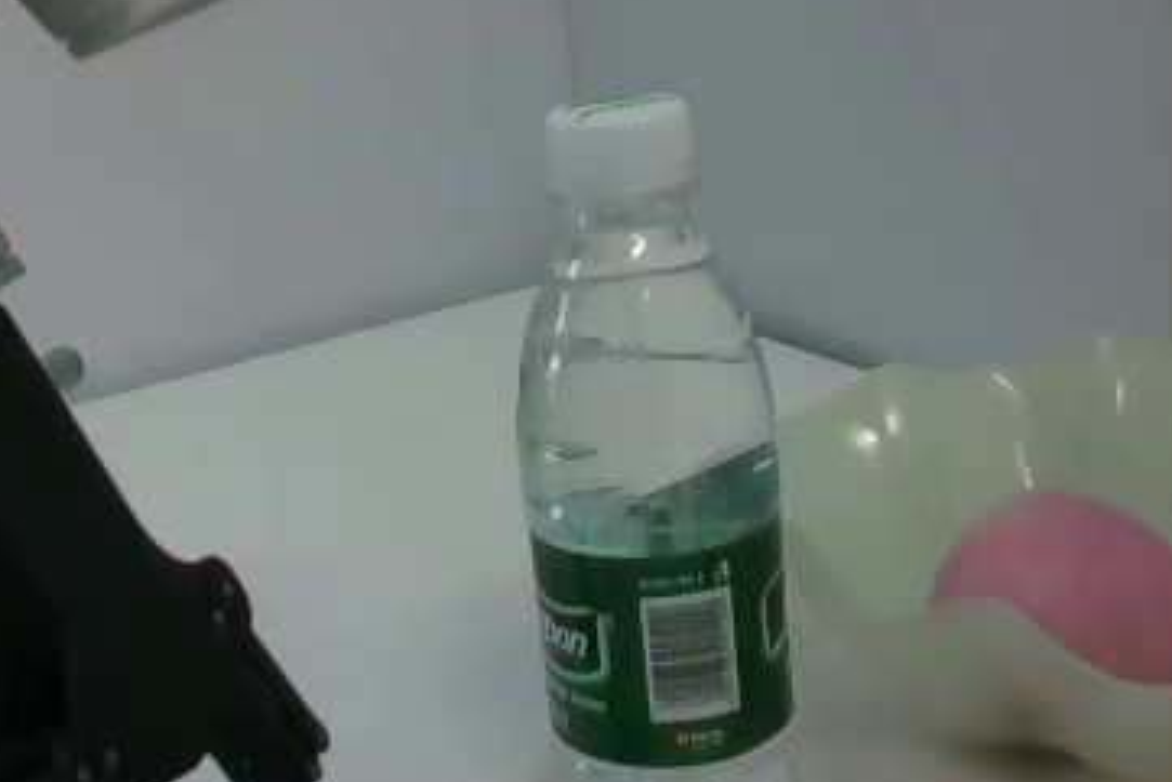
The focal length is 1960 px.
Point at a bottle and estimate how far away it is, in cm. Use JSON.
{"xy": [647, 397], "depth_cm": 43.5}
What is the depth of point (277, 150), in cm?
90.8
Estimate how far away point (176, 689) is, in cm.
37.7
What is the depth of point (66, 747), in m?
0.358
